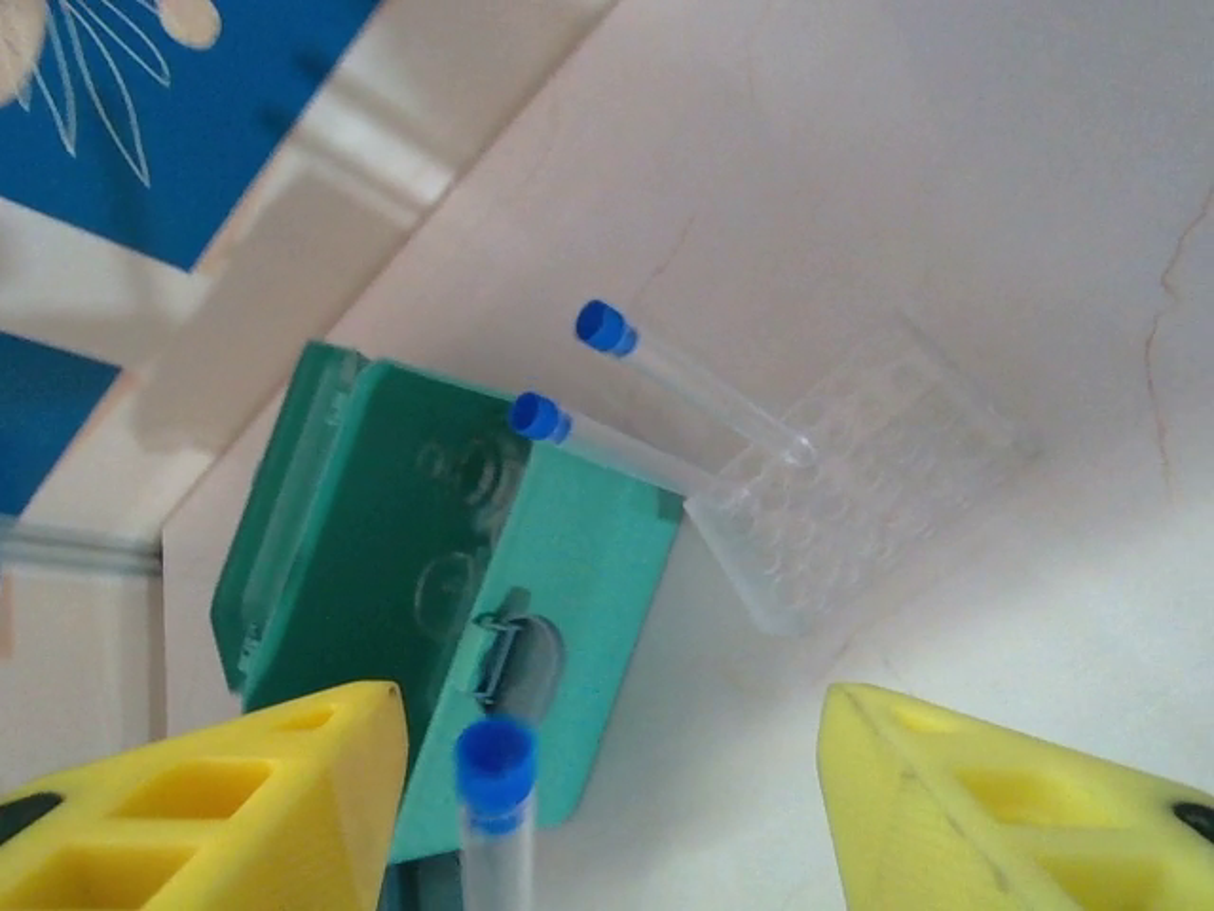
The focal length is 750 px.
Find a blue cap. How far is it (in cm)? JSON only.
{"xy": [600, 327], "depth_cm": 24.4}
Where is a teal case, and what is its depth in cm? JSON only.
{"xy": [448, 558], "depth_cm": 42.2}
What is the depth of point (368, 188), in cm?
61.4
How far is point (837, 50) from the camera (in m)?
0.412
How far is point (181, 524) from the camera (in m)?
0.823
